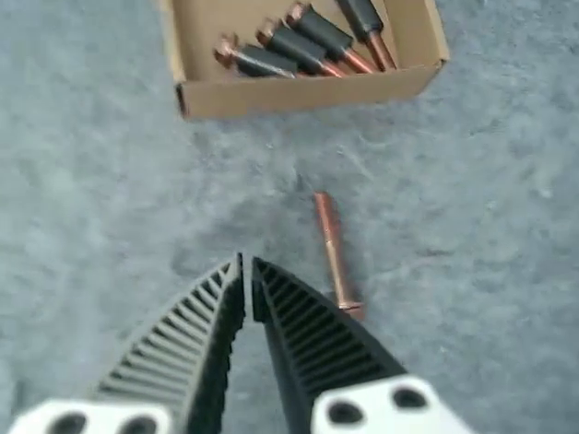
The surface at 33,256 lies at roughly 21 cm from the camera.
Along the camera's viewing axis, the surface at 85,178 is 22 cm out.
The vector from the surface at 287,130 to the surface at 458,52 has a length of 12 cm.
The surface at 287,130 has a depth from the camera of 24 cm.
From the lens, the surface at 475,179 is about 24 cm away.
